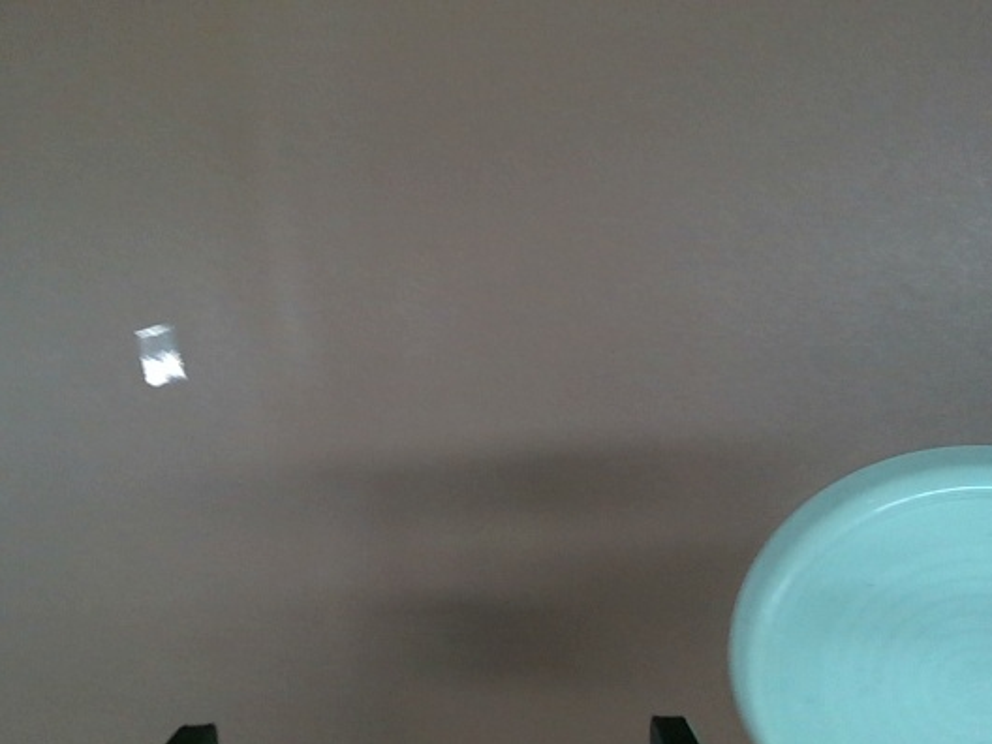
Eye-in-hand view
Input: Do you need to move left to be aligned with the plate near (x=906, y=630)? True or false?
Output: false
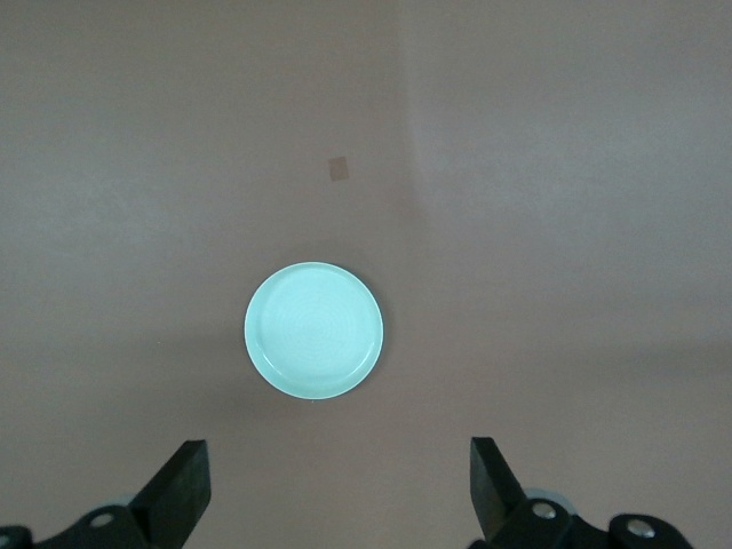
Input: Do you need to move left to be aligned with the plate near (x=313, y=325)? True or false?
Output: true
